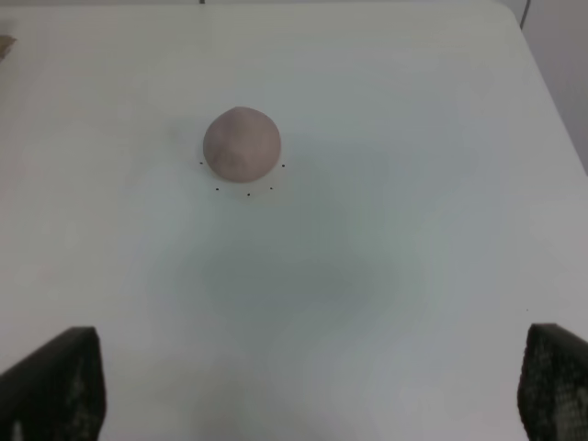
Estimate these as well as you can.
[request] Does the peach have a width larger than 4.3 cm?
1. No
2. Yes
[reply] 2
